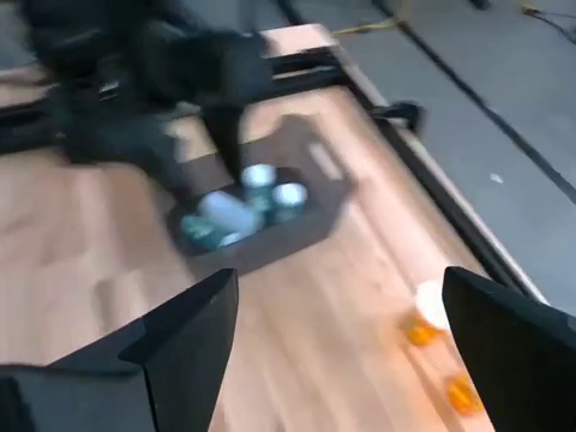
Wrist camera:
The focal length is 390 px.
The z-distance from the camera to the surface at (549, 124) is 1.9m.
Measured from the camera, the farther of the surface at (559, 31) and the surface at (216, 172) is the surface at (559, 31).
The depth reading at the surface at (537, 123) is 1.9m.
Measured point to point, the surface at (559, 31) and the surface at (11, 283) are 3.2m apart.
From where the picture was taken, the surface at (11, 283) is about 0.4m away.
